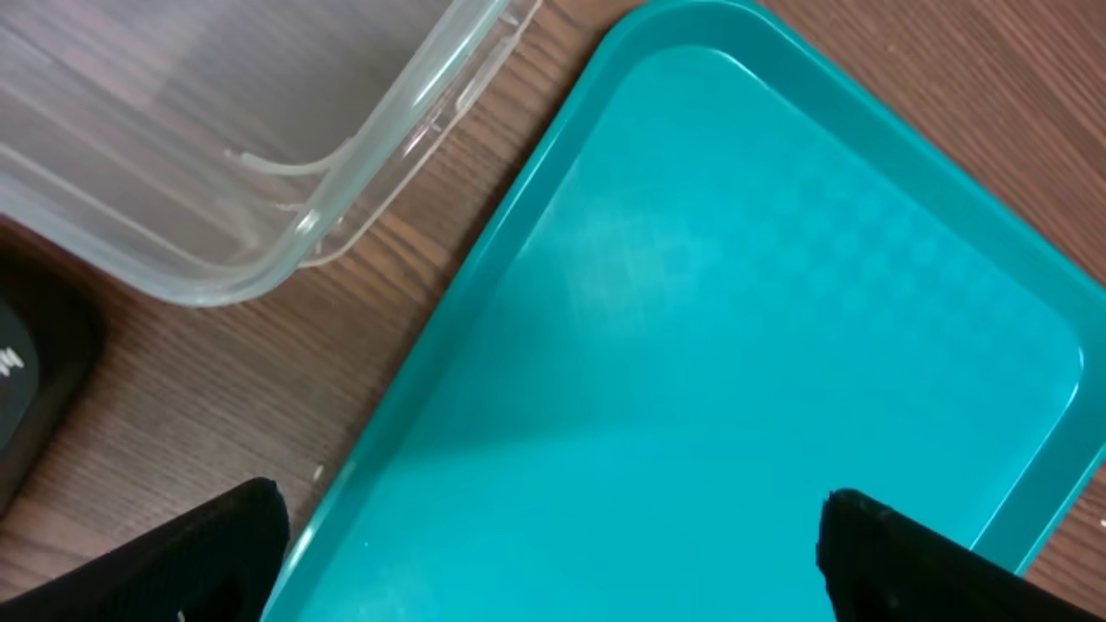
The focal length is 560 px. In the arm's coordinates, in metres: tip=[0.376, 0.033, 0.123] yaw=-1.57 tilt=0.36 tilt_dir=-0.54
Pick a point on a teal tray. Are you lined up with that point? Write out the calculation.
Teal tray: at (757, 322)
Going straight down, the gripper lands at: (490, 351)
Error right in the image ≈ 0.113 m
Error up in the image ≈ 0.009 m
Image right, in the arm's axes = (cos(yaw), sin(yaw)) = (cos(-1.57), sin(-1.57)) = (0.001, -1.000)
Image up, in the arm's axes = (-sin(yaw), cos(yaw)) = (1.000, 0.001)
Move = error right × image right + error up × image up = 0.113 × (0.001, -1.000) + 0.009 × (1.000, 0.001) = (0.009, -0.113) m
Goal = tip + move = (0.376, 0.033) + (0.009, -0.113) = (0.385, -0.080) m
Distance to move = √(0.009² + (-0.113)²) = 0.113 m
Lined up (within 0.02 m)? 0.113 ≥ 0.02, so no
